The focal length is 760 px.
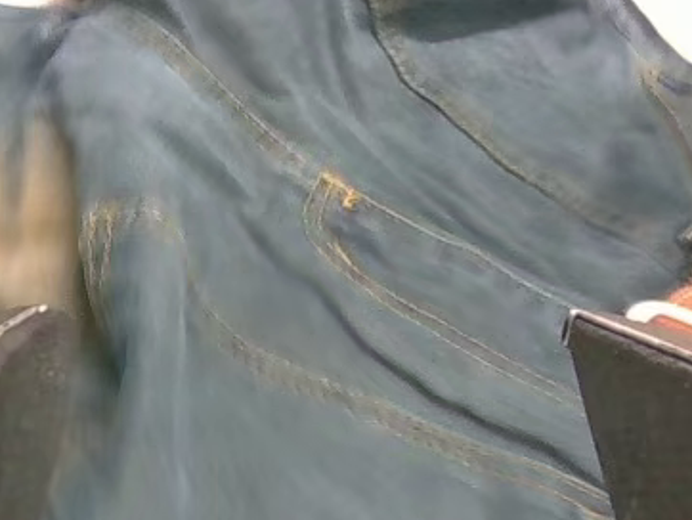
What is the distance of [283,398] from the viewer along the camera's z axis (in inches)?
10.01

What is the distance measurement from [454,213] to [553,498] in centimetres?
12.8

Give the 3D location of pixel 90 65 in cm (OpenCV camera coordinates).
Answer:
(-11.5, -8.7, 33.3)

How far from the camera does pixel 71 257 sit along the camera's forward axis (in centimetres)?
27.1

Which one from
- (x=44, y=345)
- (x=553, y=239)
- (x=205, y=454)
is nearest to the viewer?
(x=44, y=345)

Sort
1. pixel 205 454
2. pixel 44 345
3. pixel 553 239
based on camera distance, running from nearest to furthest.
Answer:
pixel 44 345 → pixel 205 454 → pixel 553 239

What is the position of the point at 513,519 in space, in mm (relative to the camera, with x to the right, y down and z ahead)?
(53, 83, 242)

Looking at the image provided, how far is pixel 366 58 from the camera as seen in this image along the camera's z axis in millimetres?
376

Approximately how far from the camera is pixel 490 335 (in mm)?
288

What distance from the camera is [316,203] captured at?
31.3 centimetres

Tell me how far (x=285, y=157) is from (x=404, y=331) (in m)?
0.10

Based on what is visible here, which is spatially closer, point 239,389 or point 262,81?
point 239,389

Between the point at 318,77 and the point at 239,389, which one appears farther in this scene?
the point at 318,77

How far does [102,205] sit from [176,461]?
0.361 ft

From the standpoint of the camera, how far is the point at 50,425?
9.3 cm

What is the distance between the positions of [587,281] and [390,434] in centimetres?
11.3

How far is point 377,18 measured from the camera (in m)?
0.39

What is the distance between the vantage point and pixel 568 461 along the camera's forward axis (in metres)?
0.26

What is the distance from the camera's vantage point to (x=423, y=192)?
33.2 cm

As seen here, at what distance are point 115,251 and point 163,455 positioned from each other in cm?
8.3

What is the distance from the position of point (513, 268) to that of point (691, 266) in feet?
0.26

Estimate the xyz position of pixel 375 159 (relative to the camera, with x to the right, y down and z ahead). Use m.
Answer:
(0.012, -0.044, 0.337)

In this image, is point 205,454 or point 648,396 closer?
point 648,396
